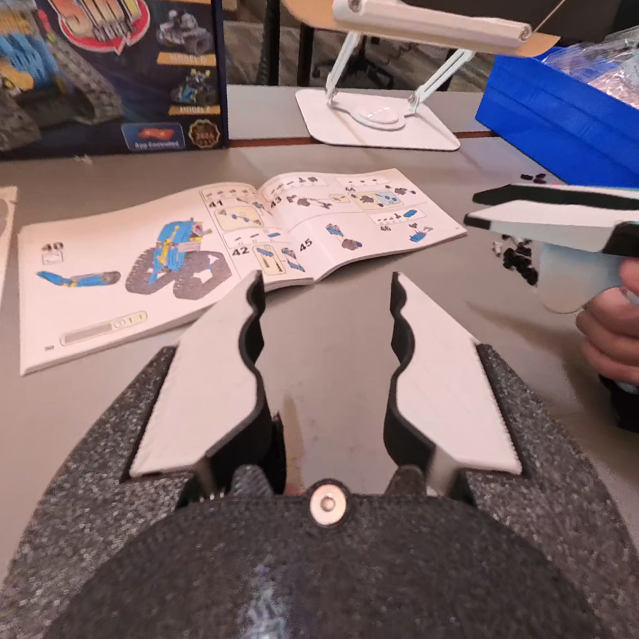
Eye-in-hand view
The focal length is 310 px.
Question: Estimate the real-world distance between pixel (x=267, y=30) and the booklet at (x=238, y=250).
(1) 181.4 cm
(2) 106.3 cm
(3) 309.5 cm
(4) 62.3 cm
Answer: (1)

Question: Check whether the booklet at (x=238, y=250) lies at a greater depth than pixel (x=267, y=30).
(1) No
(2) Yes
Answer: (1)

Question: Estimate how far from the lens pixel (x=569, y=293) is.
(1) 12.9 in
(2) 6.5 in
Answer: (2)

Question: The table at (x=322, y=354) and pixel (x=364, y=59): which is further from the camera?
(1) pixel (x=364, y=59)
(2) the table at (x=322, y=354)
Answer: (1)

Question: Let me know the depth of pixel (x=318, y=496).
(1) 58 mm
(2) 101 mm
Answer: (1)

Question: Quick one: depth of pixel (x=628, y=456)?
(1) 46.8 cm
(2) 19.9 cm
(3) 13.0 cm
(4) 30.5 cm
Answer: (2)

